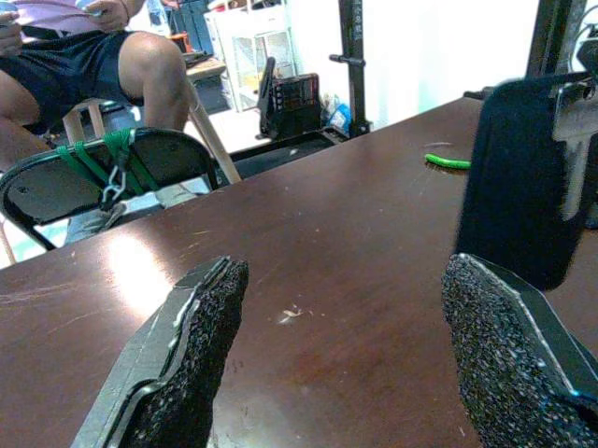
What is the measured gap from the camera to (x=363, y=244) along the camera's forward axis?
377 mm

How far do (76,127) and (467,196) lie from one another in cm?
119.3

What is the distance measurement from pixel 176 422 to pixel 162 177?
0.798m

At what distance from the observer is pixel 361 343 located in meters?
0.282

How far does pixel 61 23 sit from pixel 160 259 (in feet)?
2.827

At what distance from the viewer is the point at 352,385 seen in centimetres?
25.6

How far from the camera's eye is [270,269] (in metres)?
0.368

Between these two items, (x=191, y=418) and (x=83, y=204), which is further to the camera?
(x=83, y=204)

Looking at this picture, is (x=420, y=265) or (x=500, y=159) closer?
(x=500, y=159)

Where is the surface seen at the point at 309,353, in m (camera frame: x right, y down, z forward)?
(0.004, 0.098, 0.283)

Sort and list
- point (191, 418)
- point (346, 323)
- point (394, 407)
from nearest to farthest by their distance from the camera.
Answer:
point (191, 418) < point (394, 407) < point (346, 323)

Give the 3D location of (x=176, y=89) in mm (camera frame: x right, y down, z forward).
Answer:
(-304, -315, 904)

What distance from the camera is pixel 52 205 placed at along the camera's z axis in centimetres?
75.6

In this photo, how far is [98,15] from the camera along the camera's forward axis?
2.983ft

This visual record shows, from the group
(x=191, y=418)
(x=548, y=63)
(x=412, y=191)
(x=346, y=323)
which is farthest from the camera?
(x=548, y=63)

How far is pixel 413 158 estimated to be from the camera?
0.505 metres

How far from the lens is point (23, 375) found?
30.5cm

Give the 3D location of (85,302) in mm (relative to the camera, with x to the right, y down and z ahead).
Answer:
(-215, 80, 371)

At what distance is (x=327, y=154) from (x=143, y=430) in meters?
0.514

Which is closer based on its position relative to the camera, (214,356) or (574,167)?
(214,356)

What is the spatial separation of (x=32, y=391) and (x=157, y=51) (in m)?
0.793

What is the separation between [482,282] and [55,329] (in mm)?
381

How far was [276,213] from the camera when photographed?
1.472 feet
